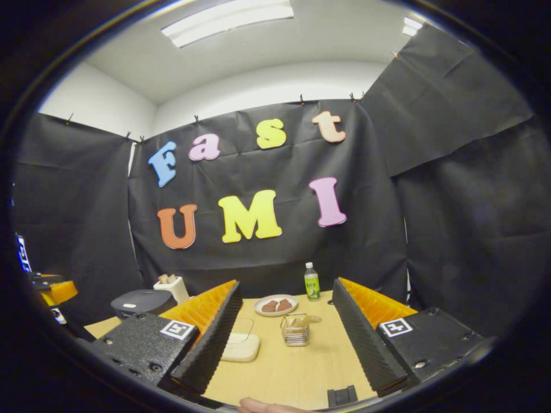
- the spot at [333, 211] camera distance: 100.1 centimetres.
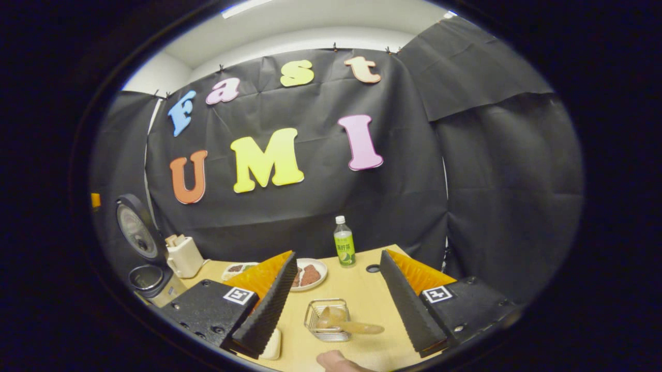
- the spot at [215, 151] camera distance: 69.4 centimetres.
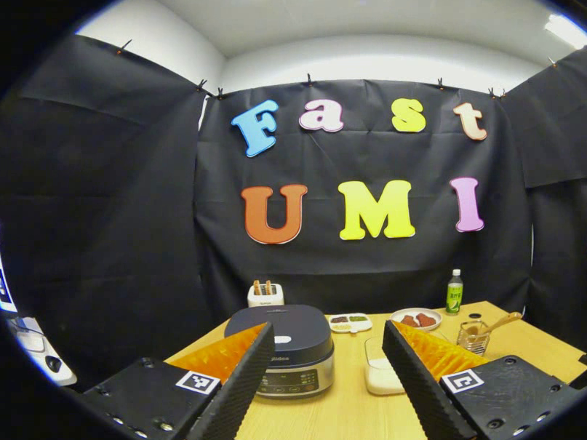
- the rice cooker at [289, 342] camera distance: 33.1 centimetres.
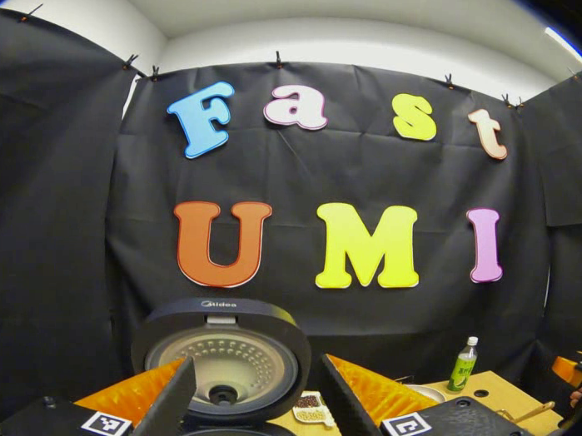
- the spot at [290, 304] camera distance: 75.1 centimetres.
